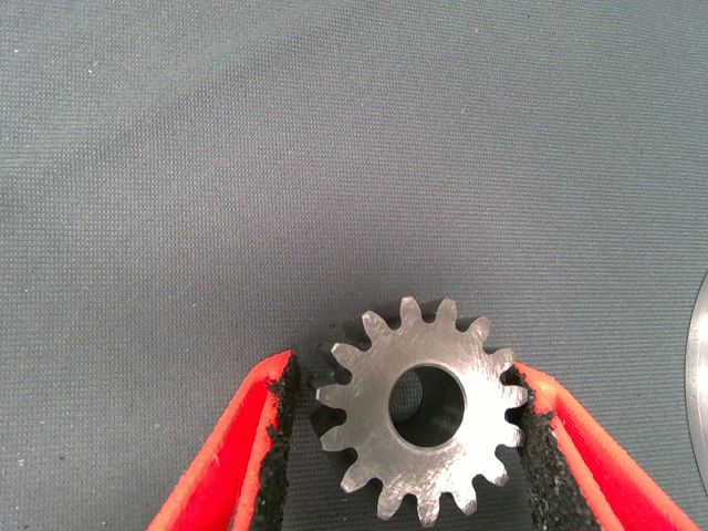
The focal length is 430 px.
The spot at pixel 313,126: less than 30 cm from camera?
Yes
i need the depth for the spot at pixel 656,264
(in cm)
12.4 cm
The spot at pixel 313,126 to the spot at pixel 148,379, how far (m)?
0.071 m
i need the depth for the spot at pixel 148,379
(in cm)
9.3 cm
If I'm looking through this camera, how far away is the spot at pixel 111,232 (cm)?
9.5 cm
